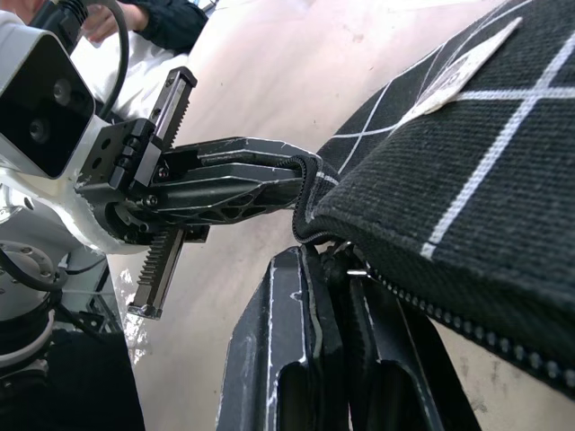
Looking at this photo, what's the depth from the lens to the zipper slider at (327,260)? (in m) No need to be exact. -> It's about 0.08 m away.
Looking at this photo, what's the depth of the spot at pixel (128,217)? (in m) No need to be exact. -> It's about 0.15 m away.
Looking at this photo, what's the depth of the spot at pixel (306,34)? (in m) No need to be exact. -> It's about 0.30 m away.
